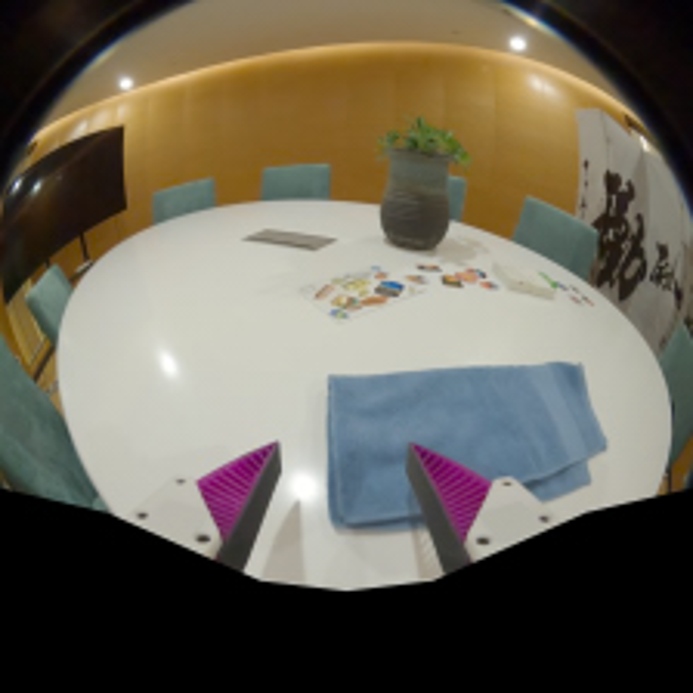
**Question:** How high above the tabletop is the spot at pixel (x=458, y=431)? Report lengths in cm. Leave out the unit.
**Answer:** 1.8

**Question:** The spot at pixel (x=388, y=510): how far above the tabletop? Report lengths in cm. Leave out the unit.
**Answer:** 1.6

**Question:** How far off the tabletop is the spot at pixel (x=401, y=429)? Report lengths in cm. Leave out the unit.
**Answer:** 2.1

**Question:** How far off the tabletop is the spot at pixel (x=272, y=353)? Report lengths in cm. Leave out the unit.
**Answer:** 0.0

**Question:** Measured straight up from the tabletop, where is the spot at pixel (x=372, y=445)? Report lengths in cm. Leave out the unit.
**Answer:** 2.6

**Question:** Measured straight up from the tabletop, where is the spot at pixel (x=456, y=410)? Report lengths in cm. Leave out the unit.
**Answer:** 1.7

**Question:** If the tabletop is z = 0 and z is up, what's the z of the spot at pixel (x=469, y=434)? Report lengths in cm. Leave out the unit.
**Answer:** 1.7

